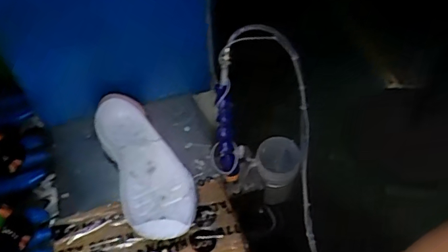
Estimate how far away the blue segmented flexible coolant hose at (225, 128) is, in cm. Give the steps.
Opposite edges: (222, 85), (227, 171)
Real size ~ 11.9 cm
Apparent size = sqrt((227 - 222)**2 + (171 - 85)**2) = 86 px
Focal length ~ 440 px
Depth = focal length * real size / apparent size = 440 * 11.9 / 86 = 60.9 cm
